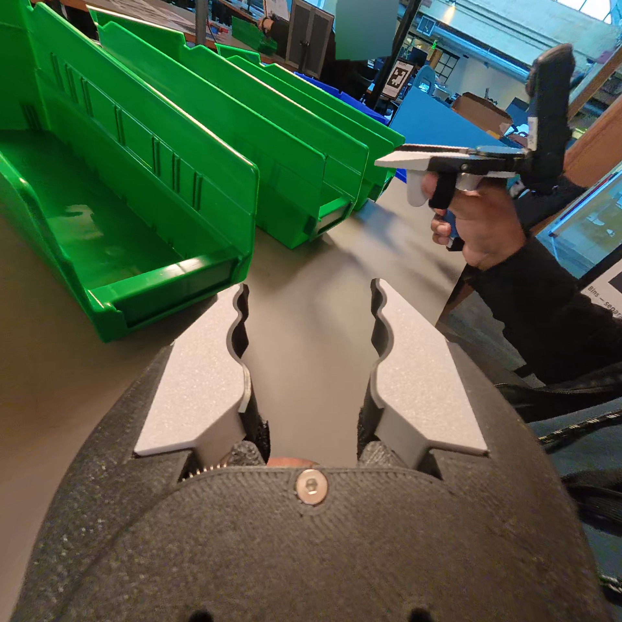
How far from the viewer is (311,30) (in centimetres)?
151.4

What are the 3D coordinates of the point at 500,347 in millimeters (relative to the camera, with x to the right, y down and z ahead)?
(1324, 252, 1821)

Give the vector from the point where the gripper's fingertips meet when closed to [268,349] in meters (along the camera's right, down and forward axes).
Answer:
(-0.033, 0.045, 0.045)

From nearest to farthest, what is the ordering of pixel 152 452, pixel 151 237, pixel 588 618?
pixel 588 618, pixel 152 452, pixel 151 237

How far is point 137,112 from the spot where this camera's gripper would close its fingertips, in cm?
17.7

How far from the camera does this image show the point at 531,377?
110.1 centimetres

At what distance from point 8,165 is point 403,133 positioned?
0.95m

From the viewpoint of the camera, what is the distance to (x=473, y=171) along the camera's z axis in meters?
0.28

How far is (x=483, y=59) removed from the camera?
15.132 feet

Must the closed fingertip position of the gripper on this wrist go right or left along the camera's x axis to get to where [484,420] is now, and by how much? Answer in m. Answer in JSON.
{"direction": "right", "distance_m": 0.044}

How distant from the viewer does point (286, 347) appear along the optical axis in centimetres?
20.3

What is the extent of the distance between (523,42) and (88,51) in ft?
23.79

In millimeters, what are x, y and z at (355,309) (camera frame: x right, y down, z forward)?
(45, -1, 262)

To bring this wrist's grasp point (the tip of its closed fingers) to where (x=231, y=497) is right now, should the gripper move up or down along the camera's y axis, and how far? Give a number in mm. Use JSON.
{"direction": "down", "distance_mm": 51}

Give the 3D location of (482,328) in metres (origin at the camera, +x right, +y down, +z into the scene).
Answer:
(1.259, 0.125, 1.916)

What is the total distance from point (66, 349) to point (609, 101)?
295.90 inches

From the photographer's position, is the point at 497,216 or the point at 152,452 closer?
the point at 152,452

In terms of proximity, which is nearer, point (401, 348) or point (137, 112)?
point (401, 348)

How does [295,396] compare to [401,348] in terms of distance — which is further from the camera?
[295,396]

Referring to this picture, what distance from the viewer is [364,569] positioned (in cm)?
4.1

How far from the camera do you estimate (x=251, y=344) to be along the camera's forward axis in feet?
0.64

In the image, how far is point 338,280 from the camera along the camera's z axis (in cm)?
28.3

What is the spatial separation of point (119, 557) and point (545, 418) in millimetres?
366

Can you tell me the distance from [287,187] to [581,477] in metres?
0.33

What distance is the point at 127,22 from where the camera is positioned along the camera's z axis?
27.1 cm

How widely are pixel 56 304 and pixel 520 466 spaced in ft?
0.77

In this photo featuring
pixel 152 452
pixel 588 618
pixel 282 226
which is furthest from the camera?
pixel 282 226
